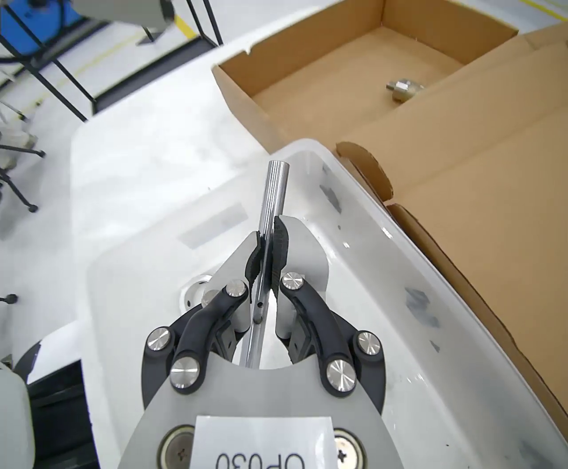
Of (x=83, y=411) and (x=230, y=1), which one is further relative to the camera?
(x=230, y=1)

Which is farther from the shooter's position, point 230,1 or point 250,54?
point 230,1

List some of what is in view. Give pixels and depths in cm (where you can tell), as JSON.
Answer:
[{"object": "clear tub", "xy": [400, 275]}, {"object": "shiny metal rod", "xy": [275, 187], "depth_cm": 12.8}]

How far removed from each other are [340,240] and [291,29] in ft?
1.032

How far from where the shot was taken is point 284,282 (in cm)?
8.6

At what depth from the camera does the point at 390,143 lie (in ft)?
0.591

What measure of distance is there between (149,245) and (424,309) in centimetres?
20.8

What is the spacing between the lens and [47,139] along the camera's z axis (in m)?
1.879

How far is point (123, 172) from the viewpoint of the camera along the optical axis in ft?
1.097

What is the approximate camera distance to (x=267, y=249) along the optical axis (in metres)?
0.125

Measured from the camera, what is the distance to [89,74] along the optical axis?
2058mm

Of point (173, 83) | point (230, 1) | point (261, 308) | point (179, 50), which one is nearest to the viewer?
point (261, 308)

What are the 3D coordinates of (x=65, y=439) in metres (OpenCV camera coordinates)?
(-0.448, 0.435, 0.428)

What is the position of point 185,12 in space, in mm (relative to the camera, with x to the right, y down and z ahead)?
(-907, -2357, 2079)

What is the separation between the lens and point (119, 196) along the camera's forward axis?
1.040 feet

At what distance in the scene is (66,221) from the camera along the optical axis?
4.610 feet

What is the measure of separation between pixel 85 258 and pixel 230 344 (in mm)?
311

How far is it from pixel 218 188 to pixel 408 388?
0.722ft
